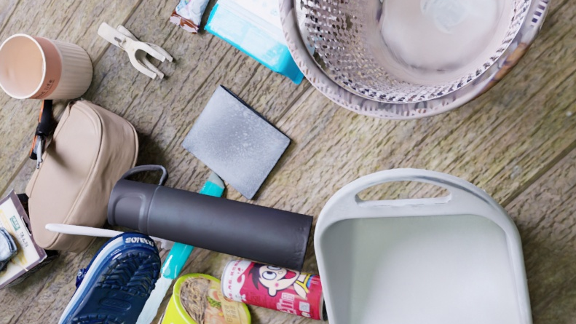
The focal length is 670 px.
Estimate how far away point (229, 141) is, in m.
0.833
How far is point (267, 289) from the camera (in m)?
0.795
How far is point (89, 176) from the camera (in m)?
0.854
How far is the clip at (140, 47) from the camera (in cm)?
87.6
